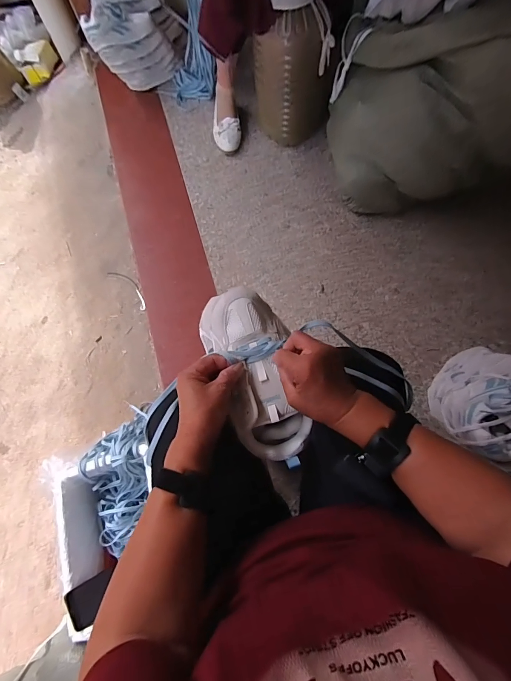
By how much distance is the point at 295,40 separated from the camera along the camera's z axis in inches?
36.47

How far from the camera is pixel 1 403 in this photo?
1.016m

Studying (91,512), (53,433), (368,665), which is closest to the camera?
(368,665)

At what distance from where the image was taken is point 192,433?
0.361 meters

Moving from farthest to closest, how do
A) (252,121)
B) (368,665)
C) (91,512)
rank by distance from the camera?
(252,121), (91,512), (368,665)

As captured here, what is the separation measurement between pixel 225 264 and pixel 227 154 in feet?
1.332

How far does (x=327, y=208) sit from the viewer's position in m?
1.086

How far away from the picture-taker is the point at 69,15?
53.00 inches

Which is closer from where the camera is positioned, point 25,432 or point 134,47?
point 25,432

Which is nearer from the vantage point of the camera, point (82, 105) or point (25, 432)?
point (25, 432)

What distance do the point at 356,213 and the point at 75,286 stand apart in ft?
2.978

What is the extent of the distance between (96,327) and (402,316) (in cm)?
89.2

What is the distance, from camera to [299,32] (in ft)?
2.997

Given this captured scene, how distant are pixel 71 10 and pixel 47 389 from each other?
1.349 m

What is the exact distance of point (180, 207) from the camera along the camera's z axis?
111.9 centimetres

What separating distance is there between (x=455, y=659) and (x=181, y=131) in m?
1.424

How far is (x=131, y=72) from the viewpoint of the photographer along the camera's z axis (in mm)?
1234

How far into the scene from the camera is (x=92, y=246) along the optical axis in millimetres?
1130

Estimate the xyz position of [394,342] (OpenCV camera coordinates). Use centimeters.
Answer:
(37.3, 1.2, 90.9)

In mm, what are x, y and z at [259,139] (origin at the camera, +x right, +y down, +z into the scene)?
(12, -653, 1188)

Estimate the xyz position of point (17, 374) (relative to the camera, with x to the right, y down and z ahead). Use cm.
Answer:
(-73.3, 11.1, 103.5)

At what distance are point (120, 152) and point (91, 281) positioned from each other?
1.537ft

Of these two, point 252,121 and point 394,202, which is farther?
point 252,121
